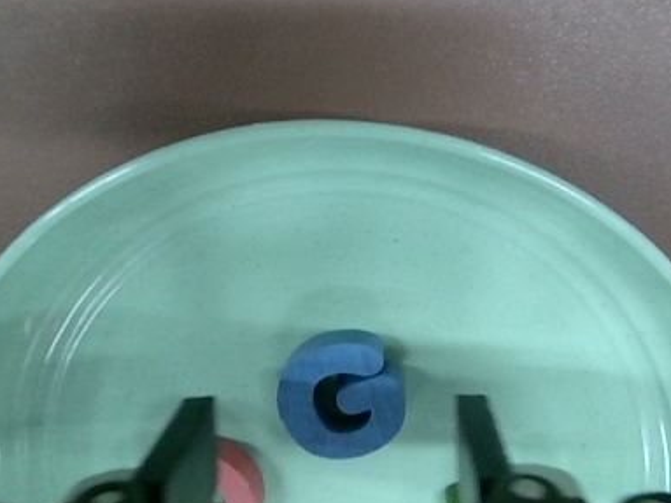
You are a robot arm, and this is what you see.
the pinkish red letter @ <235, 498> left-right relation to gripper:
left
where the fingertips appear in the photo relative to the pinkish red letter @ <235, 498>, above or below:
above
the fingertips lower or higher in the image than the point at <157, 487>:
higher
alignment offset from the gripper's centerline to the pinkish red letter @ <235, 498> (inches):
1 left / 1 down
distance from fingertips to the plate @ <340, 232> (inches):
2
